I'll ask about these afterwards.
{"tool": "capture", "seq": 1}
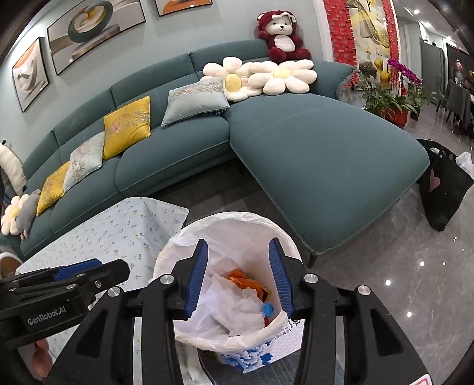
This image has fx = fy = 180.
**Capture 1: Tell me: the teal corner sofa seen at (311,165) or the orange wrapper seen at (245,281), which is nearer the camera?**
The orange wrapper.

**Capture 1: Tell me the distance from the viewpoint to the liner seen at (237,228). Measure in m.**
Roughly 0.357 meters.

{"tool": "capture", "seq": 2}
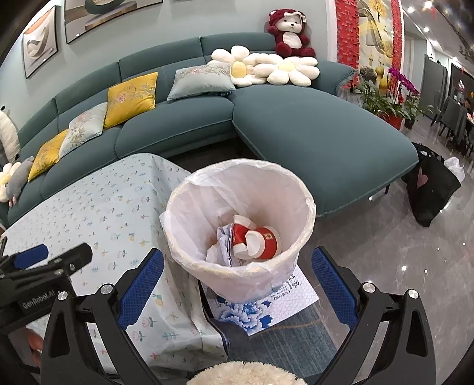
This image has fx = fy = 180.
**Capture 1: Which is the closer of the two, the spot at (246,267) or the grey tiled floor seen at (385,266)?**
The spot at (246,267).

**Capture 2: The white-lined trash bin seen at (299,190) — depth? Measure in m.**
Roughly 0.311 meters.

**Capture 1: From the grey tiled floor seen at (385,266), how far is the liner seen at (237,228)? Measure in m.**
Roughly 0.702 meters.

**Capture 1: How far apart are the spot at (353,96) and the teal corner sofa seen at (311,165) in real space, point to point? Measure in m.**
Roughly 1.547 meters.

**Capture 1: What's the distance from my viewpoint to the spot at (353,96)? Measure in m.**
Roughly 1.332 meters.

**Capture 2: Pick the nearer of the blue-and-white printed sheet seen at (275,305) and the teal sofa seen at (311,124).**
The blue-and-white printed sheet.

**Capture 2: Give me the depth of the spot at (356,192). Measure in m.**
Roughly 0.462 meters.

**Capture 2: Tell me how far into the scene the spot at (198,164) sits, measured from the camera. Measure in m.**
Roughly 1.167 meters.

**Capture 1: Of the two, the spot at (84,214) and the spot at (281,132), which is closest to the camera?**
The spot at (281,132).

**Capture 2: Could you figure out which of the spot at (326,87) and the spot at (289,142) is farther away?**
The spot at (326,87).

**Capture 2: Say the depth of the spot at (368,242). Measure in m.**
Roughly 0.677 meters.

